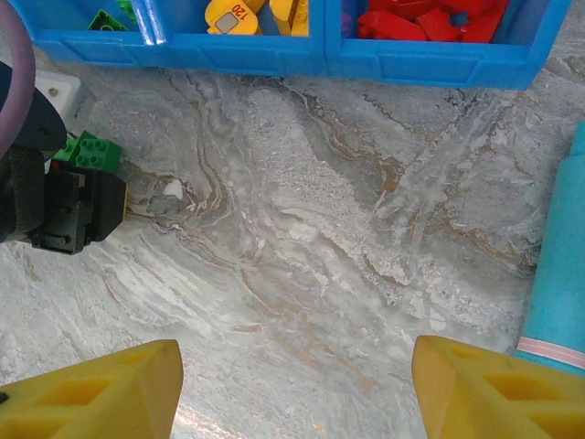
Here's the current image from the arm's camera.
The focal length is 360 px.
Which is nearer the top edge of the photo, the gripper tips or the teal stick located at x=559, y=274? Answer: the teal stick located at x=559, y=274
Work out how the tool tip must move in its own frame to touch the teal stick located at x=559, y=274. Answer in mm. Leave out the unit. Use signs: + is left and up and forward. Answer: [-172, -58, 122]
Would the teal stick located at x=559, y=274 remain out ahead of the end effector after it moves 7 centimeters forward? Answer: yes
